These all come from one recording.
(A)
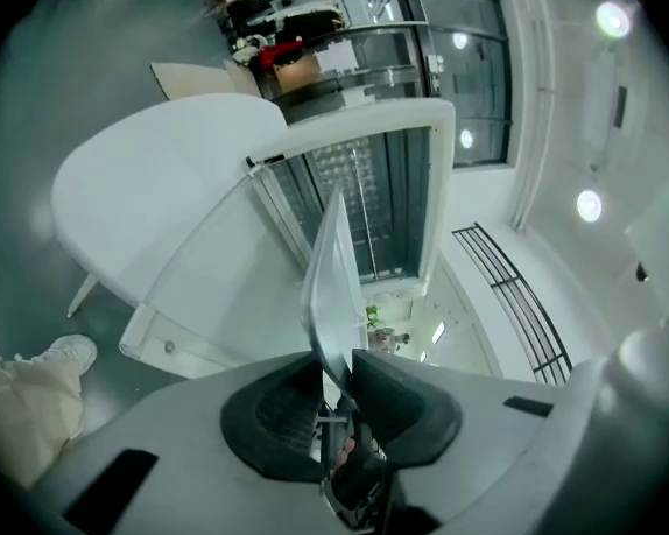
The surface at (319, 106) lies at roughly 6.9 ft from the camera.
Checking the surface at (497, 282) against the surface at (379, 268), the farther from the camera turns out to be the surface at (497, 282).
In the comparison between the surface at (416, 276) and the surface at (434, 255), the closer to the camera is the surface at (434, 255).
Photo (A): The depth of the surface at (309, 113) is 7.1 ft.
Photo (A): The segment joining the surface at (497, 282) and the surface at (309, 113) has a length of 13.5 ft.
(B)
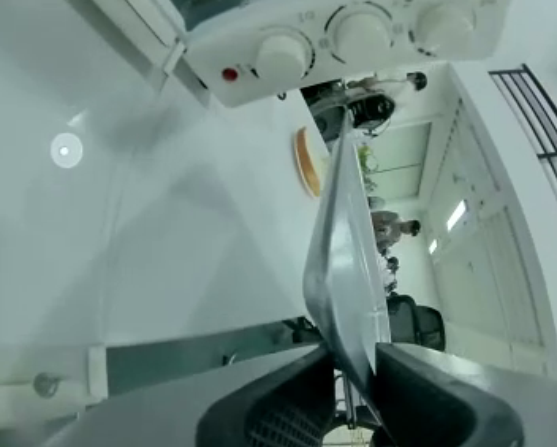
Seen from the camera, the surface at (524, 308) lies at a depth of 5.9 ft.
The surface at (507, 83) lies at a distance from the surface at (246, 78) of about 13.0 ft.
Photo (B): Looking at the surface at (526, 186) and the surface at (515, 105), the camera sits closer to the surface at (526, 186).
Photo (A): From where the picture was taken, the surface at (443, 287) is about 12.0 ft away.
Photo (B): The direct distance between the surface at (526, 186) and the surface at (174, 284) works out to 9.2 ft.
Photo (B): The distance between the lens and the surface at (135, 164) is 0.5 ft.
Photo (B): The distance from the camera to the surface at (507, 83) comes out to 6.6 ft.
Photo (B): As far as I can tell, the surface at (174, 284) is 0.5 ft from the camera.
